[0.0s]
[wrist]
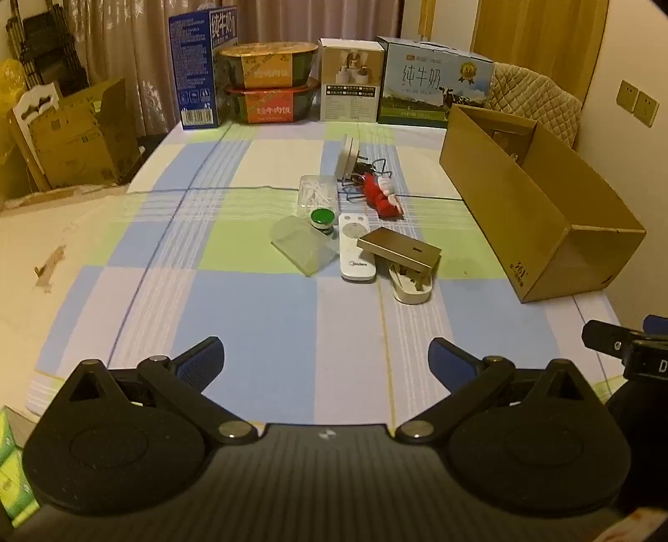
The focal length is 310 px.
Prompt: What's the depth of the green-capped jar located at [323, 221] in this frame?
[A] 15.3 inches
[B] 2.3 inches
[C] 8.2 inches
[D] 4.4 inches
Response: [A]

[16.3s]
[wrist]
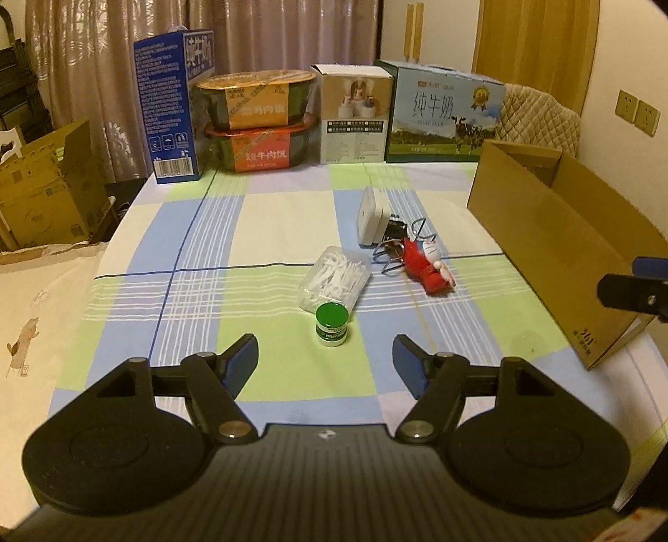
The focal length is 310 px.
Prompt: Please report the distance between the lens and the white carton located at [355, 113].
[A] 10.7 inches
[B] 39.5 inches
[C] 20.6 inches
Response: [C]

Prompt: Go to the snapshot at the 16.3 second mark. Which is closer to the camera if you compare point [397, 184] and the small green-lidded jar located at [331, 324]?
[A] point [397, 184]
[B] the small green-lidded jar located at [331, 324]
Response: [B]

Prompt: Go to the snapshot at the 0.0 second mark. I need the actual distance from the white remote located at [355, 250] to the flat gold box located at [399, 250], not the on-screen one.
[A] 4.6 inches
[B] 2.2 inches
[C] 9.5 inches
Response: [B]

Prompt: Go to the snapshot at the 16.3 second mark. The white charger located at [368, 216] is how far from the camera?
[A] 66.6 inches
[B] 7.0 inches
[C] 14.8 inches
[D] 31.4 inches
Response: [C]

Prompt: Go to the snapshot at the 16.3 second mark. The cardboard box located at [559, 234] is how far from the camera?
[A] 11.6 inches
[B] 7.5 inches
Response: [A]

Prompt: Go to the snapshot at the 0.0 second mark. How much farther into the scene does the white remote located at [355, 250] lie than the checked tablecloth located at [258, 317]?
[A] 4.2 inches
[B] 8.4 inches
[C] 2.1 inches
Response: [C]

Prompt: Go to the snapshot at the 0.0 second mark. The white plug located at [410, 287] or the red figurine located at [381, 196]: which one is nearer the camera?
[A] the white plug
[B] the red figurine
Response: [A]

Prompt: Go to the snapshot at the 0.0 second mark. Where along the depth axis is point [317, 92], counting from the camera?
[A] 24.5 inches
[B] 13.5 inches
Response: [A]

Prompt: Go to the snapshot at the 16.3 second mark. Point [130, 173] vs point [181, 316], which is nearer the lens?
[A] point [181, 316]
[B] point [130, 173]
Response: [A]

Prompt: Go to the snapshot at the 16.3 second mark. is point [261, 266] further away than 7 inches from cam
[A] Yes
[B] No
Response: [A]

